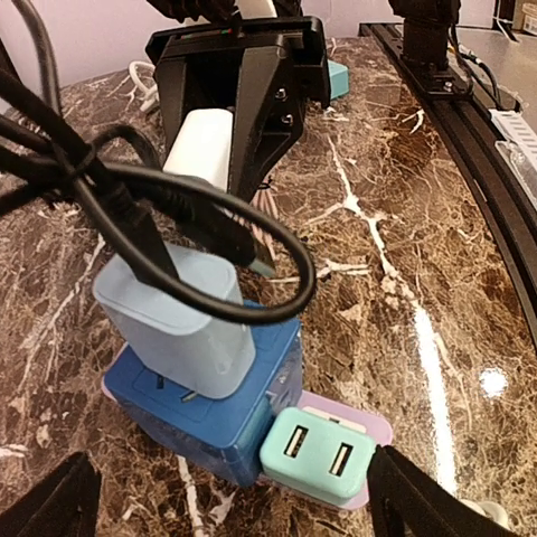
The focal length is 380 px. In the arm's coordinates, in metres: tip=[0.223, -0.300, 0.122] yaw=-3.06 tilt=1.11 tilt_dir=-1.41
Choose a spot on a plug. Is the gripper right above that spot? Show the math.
Plug: at (313, 455)
Going straight down, the gripper lands at: (270, 503)
Error right in the picture ≈ 0.022 m
Error up in the picture ≈ 0.010 m
Picture right, in the arm's axes = (cos(yaw), sin(yaw)) = (cos(-3.06), sin(-3.06)) = (-0.997, -0.082)
Picture up, in the arm's axes = (-sin(yaw), cos(yaw)) = (0.082, -0.997)
Move = error right · picture right + error up · picture up = 0.022 · (-0.997, -0.082) + 0.010 · (0.082, -0.997) = (-0.021, -0.012) m
Target = tip + move = (0.223, -0.300) + (-0.021, -0.012) = (0.202, -0.312) m
Distance to move = √((-0.021)² + (-0.012)²) = 0.024 m
Lined up (within 0.02 m)? 0.024 ≥ 0.02, so no
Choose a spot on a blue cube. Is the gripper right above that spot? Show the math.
Blue cube: at (220, 433)
Going straight down, the gripper lands at: (270, 503)
Error right in the picture ≈ -0.008 m
Error up in the picture ≈ 0.017 m
Picture right, in the arm's axes = (cos(yaw), sin(yaw)) = (cos(-3.06), sin(-3.06)) = (-0.997, -0.082)
Picture up, in the arm's axes = (-sin(yaw), cos(yaw)) = (0.082, -0.997)
Move = error right · picture right + error up · picture up = -0.008 · (-0.997, -0.082) + 0.017 · (0.082, -0.997) = (0.009, -0.016) m
Target = tip + move = (0.223, -0.300) + (0.009, -0.016) = (0.232, -0.316) m
Distance to move = √(0.009² + (-0.016)²) = 0.018 m
Lined up (within 0.02 m)? 0.018 < 0.02, so yes
